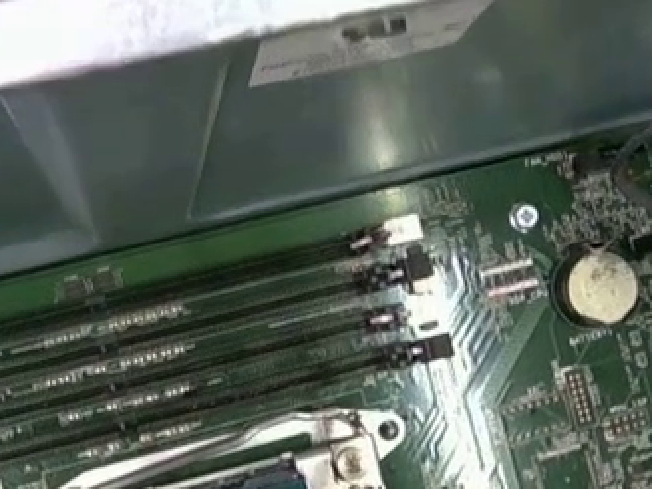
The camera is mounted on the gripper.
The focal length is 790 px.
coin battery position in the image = [597, 285]
